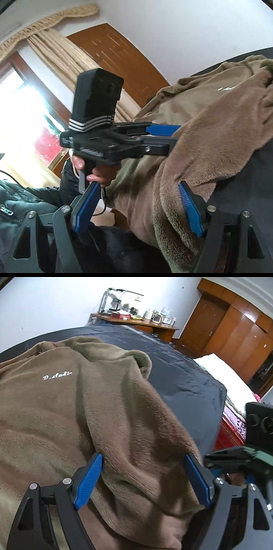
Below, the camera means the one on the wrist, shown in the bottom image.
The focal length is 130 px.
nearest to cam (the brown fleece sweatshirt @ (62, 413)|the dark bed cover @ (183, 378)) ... The brown fleece sweatshirt
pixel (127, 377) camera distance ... 7.5in
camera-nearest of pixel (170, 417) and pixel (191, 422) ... Pixel (170, 417)
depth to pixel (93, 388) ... 7.4in
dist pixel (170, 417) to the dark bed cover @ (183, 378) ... 12.2in
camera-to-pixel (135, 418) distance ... 5.9in
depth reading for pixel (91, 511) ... 4.0in
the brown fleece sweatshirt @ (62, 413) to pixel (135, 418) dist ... 4.6in
